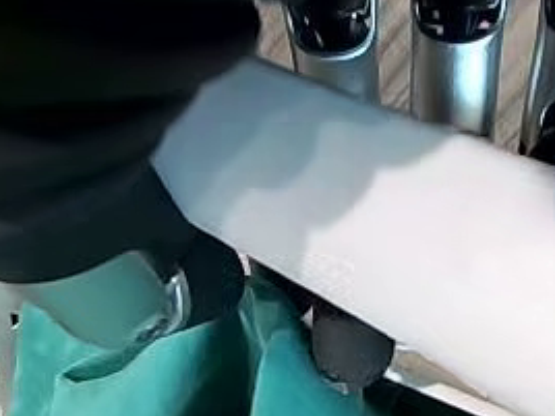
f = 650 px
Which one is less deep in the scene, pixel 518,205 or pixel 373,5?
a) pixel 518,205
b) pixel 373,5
a)
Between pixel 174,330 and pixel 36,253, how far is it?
2.4 cm
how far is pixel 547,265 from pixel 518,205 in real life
0.8 cm
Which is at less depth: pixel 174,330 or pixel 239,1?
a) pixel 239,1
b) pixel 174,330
a)
